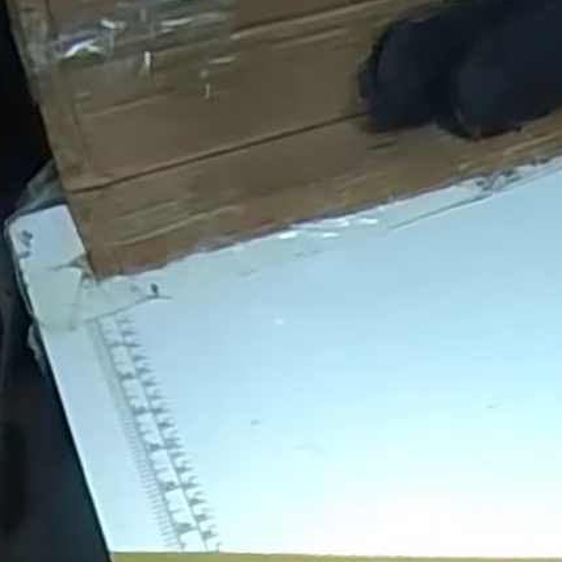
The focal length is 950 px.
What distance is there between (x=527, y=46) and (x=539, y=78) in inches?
1.00

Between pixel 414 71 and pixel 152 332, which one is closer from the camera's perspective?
pixel 152 332

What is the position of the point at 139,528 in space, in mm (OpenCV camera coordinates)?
(-68, 120, 471)

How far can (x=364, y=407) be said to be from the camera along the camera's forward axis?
60.4 centimetres

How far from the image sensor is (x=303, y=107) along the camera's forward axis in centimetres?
68.4

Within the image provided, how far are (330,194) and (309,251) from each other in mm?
51

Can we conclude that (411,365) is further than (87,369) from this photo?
Yes

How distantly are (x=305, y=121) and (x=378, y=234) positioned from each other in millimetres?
120

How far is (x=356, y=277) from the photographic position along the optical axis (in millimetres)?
612

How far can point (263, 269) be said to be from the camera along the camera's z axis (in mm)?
600

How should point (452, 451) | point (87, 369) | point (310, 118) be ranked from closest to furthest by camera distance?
point (87, 369) → point (452, 451) → point (310, 118)

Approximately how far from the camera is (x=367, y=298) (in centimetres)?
61.1

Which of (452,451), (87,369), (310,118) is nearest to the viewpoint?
(87,369)

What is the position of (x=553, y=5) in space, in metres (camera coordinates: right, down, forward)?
(0.199, -0.201, 0.681)

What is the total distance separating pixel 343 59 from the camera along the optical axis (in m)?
0.683

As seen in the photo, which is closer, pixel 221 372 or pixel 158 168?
pixel 221 372

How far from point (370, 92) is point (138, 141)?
6.55 inches

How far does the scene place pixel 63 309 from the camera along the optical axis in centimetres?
58.7

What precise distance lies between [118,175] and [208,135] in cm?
6.7

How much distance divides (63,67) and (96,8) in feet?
0.147

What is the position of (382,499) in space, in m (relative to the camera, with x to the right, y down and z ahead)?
(0.065, 0.138, 0.606)

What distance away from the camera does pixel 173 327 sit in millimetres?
587

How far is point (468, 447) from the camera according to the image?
60.8 cm
